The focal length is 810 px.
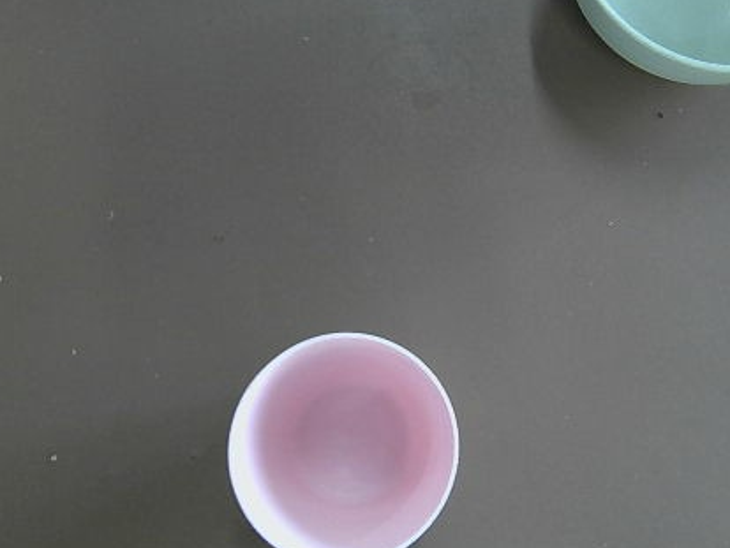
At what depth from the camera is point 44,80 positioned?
1.253 feet

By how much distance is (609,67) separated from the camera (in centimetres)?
38.1

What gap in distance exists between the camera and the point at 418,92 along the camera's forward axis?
0.379 meters

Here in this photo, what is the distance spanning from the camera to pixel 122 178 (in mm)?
374

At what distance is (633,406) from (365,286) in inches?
5.15

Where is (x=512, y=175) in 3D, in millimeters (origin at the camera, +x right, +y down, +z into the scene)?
(68, -46, 373)

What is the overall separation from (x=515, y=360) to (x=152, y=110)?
0.654ft

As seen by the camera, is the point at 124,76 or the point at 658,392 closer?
the point at 658,392

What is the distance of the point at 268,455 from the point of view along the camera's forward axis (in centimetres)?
32.1

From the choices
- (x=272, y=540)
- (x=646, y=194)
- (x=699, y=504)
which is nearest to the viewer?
(x=272, y=540)

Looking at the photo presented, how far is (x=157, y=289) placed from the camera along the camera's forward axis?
365 millimetres

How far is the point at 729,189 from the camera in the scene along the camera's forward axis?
1.215ft

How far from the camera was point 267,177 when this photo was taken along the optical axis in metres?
0.374

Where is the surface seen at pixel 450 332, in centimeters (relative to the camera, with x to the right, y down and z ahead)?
(3.8, 2.6, 36.1)

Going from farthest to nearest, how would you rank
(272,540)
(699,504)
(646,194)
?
1. (646,194)
2. (699,504)
3. (272,540)

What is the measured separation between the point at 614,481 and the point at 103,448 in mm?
220

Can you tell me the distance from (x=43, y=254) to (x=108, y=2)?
0.396 ft

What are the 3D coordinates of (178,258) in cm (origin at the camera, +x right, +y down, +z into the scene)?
(-8.2, -0.7, 36.8)

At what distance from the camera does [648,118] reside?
376 mm

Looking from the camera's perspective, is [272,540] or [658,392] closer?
[272,540]

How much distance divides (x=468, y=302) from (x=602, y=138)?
10.1 cm

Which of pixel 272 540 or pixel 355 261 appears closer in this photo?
pixel 272 540

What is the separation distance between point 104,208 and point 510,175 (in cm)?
18.3
